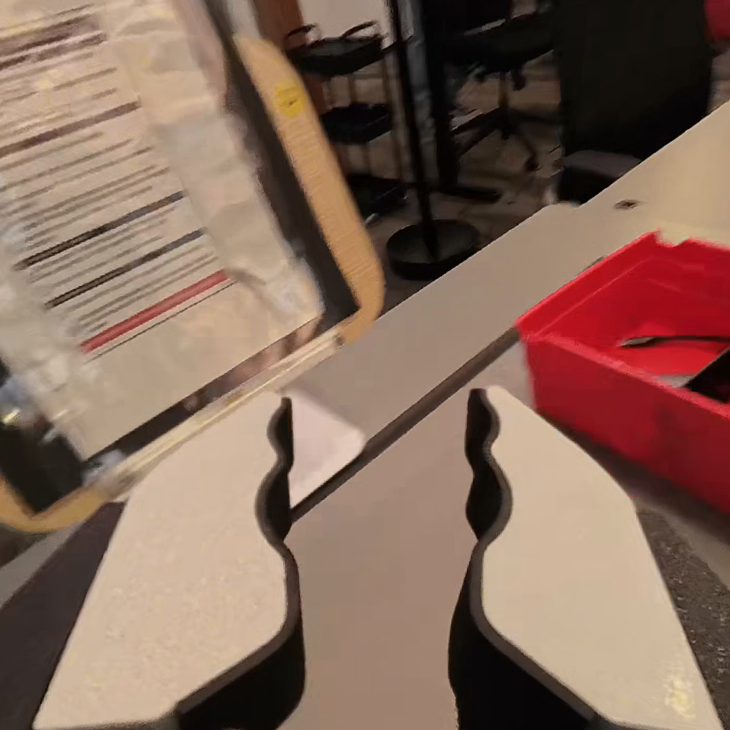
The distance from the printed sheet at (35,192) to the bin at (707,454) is 479 mm.
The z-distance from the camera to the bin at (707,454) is 410 mm.
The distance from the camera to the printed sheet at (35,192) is 369 mm.
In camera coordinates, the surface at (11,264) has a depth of 363 mm.
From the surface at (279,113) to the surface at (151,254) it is 147 mm.
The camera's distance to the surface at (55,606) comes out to 73 mm.
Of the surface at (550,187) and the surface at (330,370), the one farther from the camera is the surface at (550,187).
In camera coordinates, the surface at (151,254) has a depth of 408 mm.
